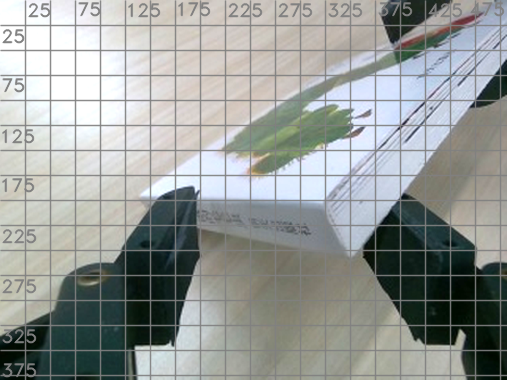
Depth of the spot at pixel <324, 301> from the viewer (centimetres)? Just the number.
16.0
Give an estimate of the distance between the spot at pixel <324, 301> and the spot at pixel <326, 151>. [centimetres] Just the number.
9.4
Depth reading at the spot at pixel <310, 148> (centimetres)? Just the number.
10.3
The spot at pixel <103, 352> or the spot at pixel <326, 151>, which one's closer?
spot at pixel <103, 352>
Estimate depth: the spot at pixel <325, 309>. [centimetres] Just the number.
15.9
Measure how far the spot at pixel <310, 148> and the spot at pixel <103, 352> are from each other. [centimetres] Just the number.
7.5
